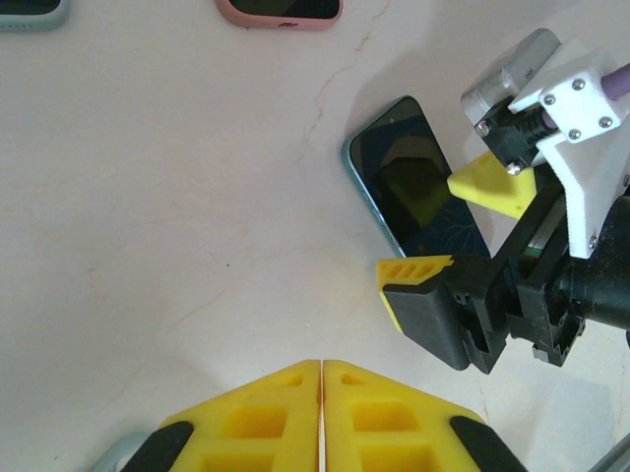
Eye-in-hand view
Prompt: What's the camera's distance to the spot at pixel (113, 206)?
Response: 17.0cm

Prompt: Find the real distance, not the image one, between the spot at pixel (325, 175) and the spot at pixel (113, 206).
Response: 11.3cm

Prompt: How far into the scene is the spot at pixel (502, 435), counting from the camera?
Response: 31.2cm

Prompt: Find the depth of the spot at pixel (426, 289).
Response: 17.1cm

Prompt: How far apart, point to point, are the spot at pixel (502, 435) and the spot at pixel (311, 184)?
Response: 26.2cm

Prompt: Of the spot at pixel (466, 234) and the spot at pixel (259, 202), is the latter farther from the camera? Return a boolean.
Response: false

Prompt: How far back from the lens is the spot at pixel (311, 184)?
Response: 22.2cm

